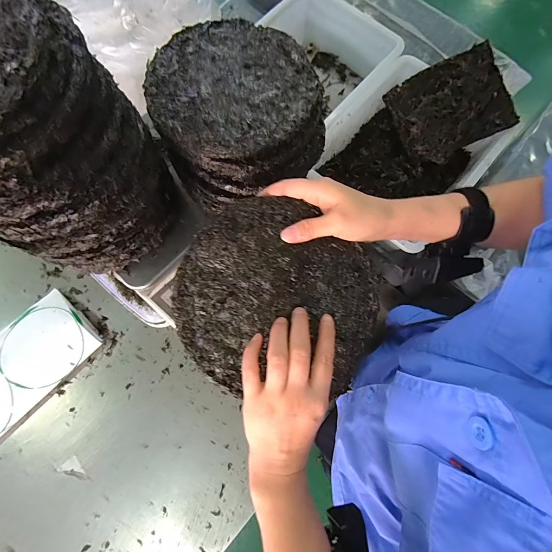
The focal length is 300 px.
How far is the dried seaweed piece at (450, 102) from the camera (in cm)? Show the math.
Opposite edges: (397, 134), (504, 82)
Actual size: about 24.0 cm
Size in the image = sqrt((504 - 397)^2 + (134 - 82)^2) = 119 px
Distance = focal length * actual size / size in the image = 300 * 24.0 / 119 = 60.5 cm
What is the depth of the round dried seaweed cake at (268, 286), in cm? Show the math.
Opposite edges: (171, 297), (379, 297)
Actual size: about 20.8 cm
Size in the image = 379 - 171 = 208 px
Distance = focal length * actual size / size in the image = 300 * 20.8 / 208 = 30.0 cm
